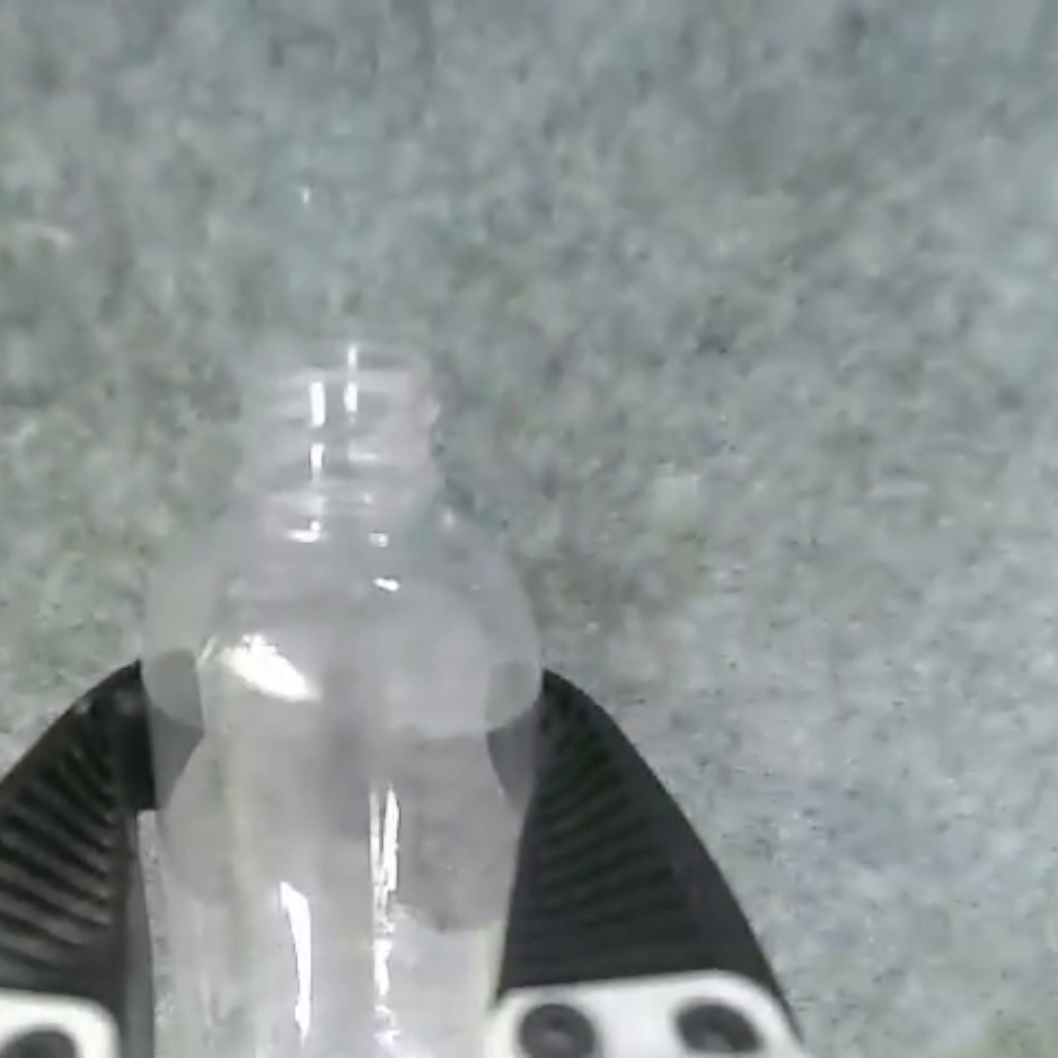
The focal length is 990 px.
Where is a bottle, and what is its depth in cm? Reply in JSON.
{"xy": [344, 671], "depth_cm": 12.1}
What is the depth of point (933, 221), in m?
0.13
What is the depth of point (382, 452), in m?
0.12
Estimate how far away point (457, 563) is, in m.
0.13
